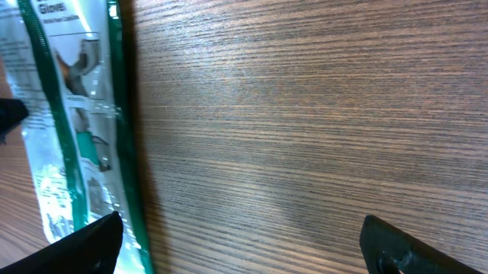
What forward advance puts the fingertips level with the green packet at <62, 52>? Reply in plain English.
Along the tool axis, the green packet at <62, 52> sits beyond the tool tip by 9.5 cm.
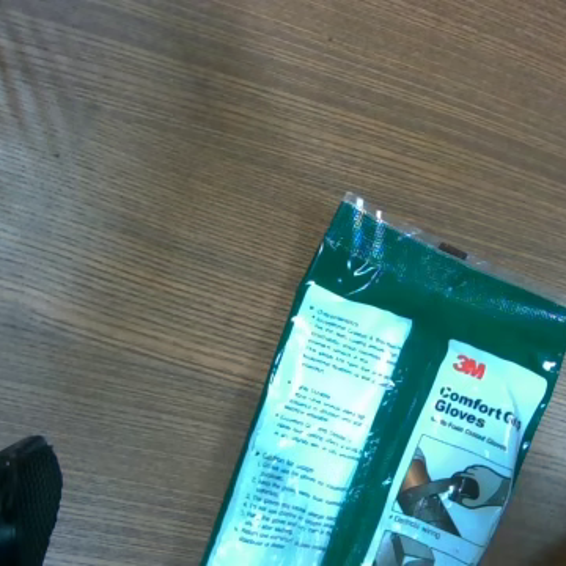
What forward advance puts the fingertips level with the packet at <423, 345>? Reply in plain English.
Along the tool axis, the packet at <423, 345> sits beyond the tool tip by 13.1 cm.
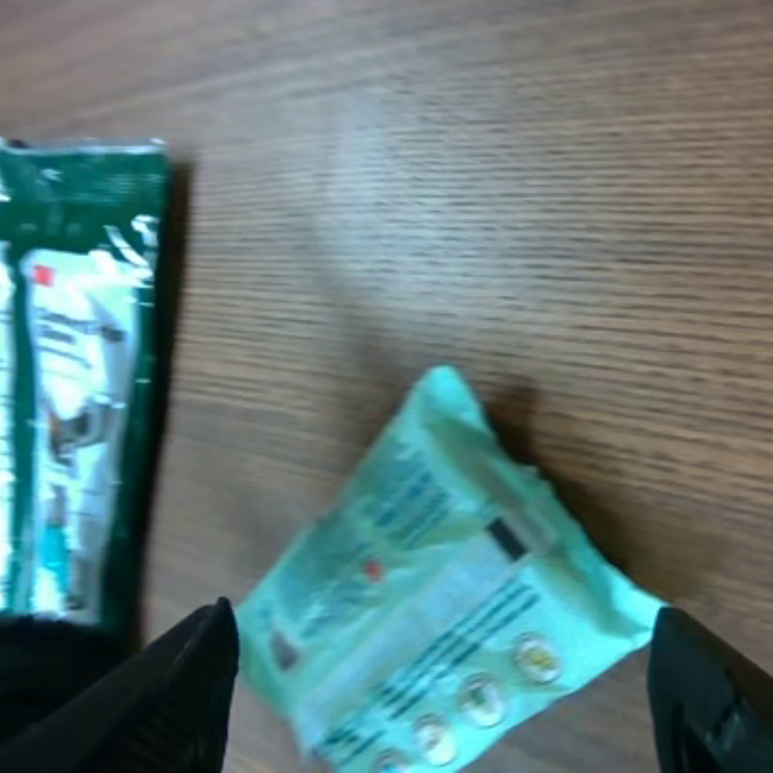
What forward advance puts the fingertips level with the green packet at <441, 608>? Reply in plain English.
Along the tool axis, the green packet at <441, 608> sits beyond the tool tip by 5.7 cm.
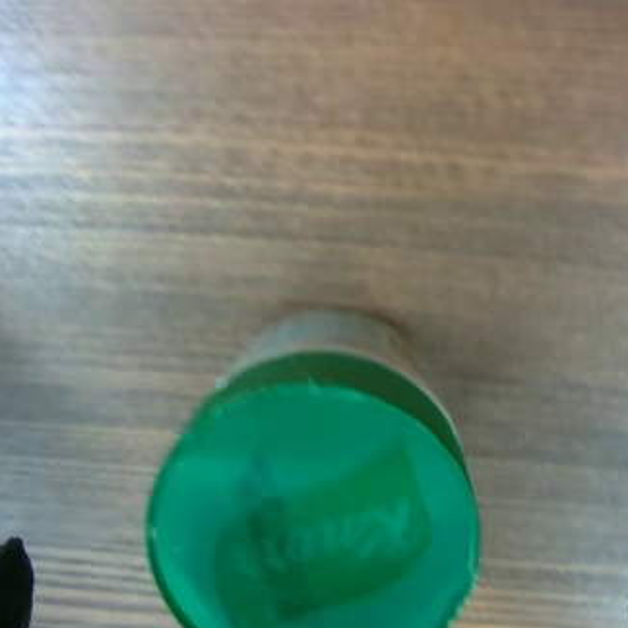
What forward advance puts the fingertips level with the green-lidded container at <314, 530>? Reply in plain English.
Along the tool axis, the green-lidded container at <314, 530> sits beyond the tool tip by 1.6 cm.
